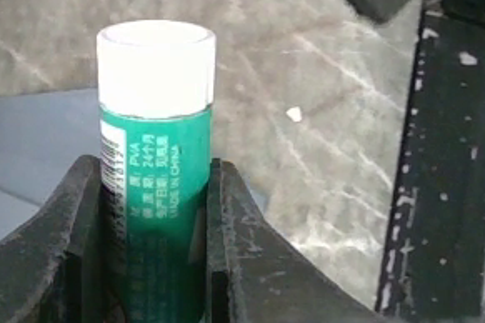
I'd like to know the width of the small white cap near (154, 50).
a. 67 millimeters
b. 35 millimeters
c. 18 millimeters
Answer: c
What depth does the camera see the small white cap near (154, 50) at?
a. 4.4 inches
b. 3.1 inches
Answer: a
